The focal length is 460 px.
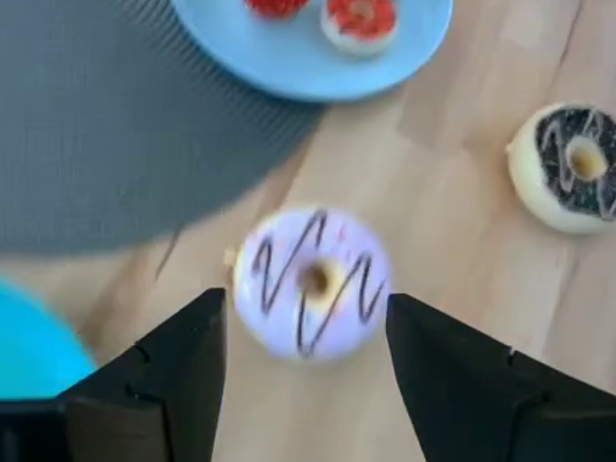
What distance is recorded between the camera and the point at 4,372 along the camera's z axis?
209mm

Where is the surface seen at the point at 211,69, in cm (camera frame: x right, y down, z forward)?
(-6.0, -10.0, 27.9)

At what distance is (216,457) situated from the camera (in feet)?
0.755

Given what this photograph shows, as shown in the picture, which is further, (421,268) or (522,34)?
(522,34)

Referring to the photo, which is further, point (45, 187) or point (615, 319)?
point (615, 319)

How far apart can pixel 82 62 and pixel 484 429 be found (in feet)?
0.918

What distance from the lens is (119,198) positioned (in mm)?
247

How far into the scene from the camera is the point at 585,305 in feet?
0.999

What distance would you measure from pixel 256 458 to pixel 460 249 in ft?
0.565

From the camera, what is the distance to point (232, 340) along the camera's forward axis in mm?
245

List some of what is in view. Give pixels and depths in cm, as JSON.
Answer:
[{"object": "lilac-frosted donut", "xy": [310, 282], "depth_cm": 24.2}]

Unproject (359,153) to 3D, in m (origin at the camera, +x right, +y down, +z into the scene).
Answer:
(0.032, -0.049, 0.291)

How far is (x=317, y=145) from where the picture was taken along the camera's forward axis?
0.935ft

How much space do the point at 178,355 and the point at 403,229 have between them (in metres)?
0.230

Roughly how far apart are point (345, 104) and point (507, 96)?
12.2 cm

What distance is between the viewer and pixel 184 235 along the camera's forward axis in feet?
0.827

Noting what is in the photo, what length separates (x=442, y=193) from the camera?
0.979 ft

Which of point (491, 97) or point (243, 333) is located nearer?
point (243, 333)
